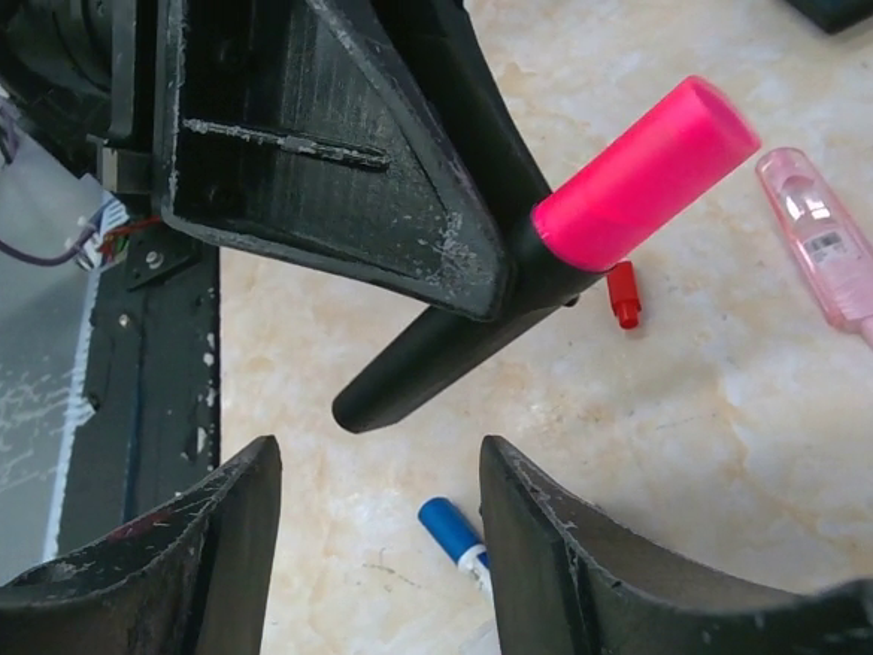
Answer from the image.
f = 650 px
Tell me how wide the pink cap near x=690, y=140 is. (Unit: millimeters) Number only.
15
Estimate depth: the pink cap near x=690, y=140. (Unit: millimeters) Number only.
95
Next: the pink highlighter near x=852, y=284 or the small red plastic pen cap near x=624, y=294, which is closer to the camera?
pink highlighter
